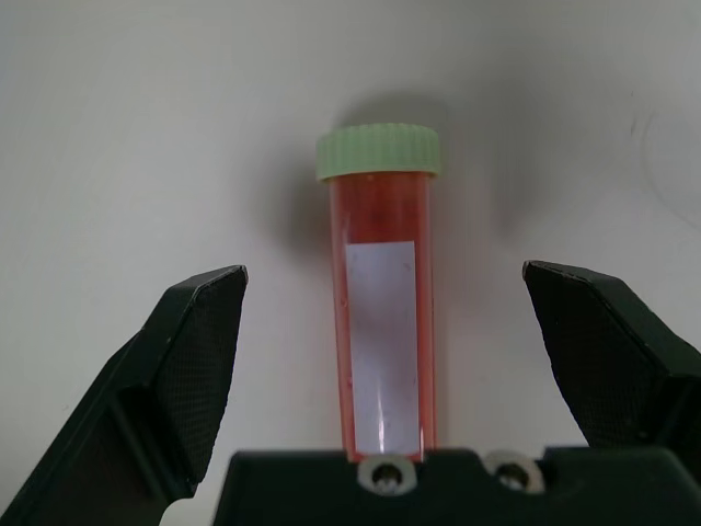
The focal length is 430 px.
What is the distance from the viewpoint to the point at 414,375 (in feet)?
0.368

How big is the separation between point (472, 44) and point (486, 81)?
0.42 inches

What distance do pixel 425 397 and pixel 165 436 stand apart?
0.229ft

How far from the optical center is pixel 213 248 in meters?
0.127

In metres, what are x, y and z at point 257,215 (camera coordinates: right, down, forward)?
(-0.025, -0.013, 0.125)

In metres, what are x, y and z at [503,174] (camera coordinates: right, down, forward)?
(0.044, -0.024, 0.120)

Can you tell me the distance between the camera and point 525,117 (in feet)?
0.391

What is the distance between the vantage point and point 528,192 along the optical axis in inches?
4.75

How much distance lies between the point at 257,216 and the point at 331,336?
4.1 centimetres

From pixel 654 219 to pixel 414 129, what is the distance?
0.247ft

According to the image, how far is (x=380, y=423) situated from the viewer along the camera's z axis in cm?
11.3

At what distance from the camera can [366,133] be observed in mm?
103

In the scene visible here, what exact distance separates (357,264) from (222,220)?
4.4cm

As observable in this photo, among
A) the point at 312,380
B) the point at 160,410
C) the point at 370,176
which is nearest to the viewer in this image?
the point at 160,410

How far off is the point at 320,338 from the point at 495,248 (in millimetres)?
56

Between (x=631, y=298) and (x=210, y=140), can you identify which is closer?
(x=631, y=298)

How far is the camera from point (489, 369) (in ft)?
0.402

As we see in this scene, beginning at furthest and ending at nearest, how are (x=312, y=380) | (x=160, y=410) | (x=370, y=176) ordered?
(x=312, y=380), (x=370, y=176), (x=160, y=410)

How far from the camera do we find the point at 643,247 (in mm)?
122

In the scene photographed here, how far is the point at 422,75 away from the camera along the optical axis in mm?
119

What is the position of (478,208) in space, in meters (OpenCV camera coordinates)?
(0.037, -0.015, 0.121)

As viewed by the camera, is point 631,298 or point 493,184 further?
point 493,184

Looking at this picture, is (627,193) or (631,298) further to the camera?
(627,193)
